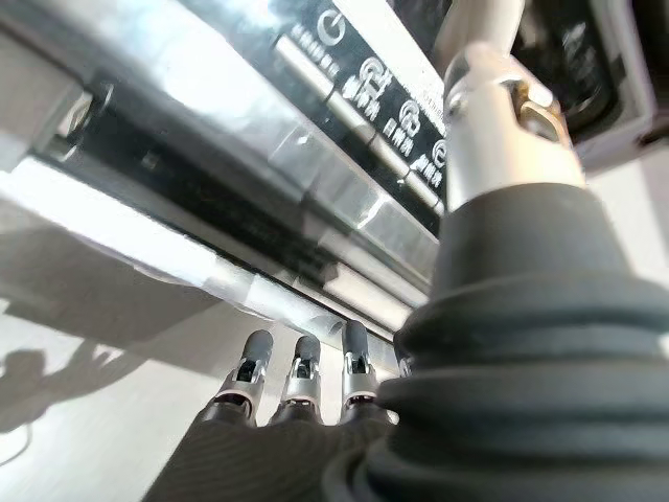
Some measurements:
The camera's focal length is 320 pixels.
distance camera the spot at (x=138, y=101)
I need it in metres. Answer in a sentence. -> The estimated depth of the spot at (x=138, y=101) from the camera is 0.092m.
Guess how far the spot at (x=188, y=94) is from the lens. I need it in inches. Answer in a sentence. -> The z-distance from the camera to the spot at (x=188, y=94) is 3.7in.
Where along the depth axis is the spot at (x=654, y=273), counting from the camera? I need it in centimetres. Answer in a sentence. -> The range from the camera to the spot at (x=654, y=273) is 53.0cm.
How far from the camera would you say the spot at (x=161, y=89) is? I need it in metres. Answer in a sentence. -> From the lens, the spot at (x=161, y=89) is about 0.092m away.
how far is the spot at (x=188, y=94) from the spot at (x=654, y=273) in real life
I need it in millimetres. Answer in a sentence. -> A string stretched from the spot at (x=654, y=273) to the spot at (x=188, y=94) would measure 734mm.
